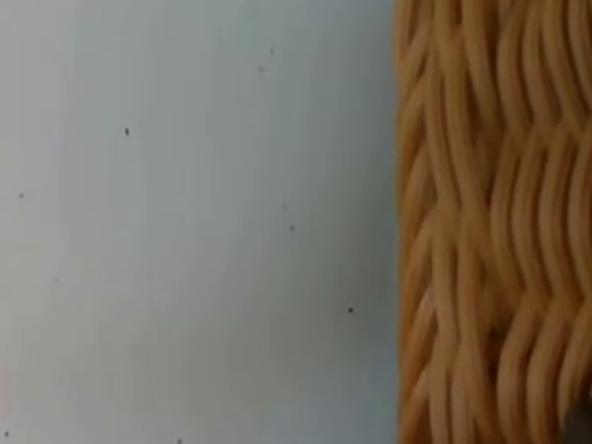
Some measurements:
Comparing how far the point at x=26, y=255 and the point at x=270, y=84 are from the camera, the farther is the point at x=270, y=84.
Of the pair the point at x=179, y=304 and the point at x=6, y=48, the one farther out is the point at x=179, y=304.
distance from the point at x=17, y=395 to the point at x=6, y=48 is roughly 69 millimeters
